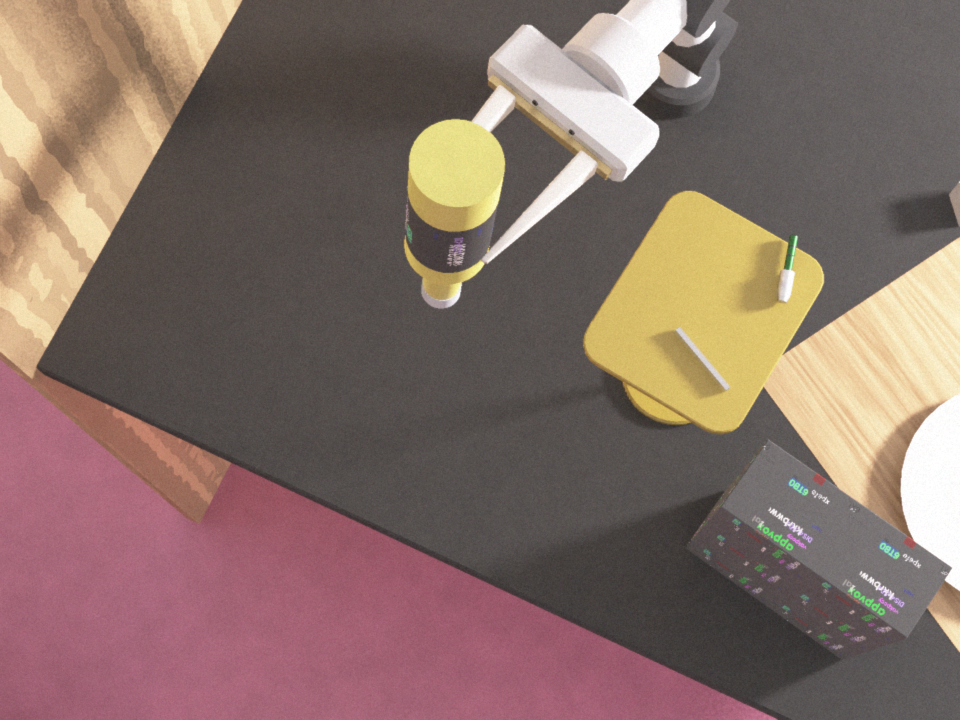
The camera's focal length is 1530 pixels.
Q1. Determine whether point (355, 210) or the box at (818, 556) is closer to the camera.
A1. the box at (818, 556)

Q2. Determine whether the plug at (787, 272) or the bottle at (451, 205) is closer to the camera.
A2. the bottle

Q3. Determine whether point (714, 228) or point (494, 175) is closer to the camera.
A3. point (494, 175)

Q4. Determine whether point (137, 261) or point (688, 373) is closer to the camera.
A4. point (688, 373)

